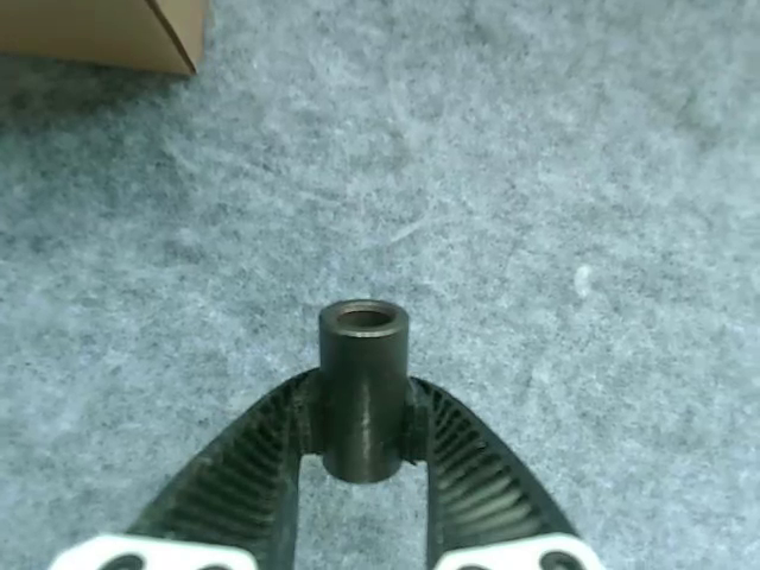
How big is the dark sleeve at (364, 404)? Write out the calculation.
Actual size ~ 3.9 cm
Endpoints: (363, 299), (366, 482)
Size in the image = sqrt((366 - 363)**2 + (482 - 299)**2) = 183 px
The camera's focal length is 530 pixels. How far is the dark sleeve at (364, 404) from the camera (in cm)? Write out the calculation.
Distance from the camera = focal length * actual size / size in the image = 530 * 3.9 / 183 = 11.3 cm
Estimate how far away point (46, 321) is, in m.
0.146
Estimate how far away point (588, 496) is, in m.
0.157
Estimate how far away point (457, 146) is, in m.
0.159
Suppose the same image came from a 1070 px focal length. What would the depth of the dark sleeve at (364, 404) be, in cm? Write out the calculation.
Distance from the camera = focal length * actual size / size in the image = 1070 * 3.9 / 183 = 22.8 cm
